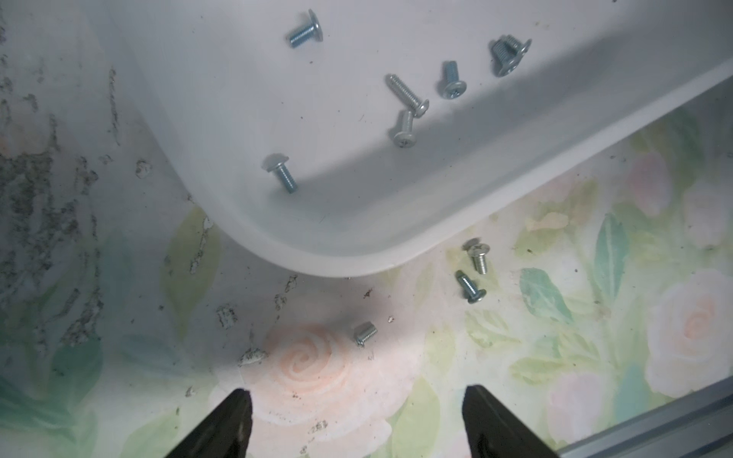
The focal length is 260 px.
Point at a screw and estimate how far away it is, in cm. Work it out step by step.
Location: (418, 105)
Edges: (387, 82), (425, 111)
Apparent size = sqrt((425 - 387)^2 + (111 - 82)^2) = 48 px
Actual size ≈ 2.4 cm
Depth = focal length * actual size / apparent size = 260 * 2.4 / 48 = 13.0 cm
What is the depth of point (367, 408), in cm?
15.1
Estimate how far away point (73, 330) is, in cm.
12.5
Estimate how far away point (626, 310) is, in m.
0.173
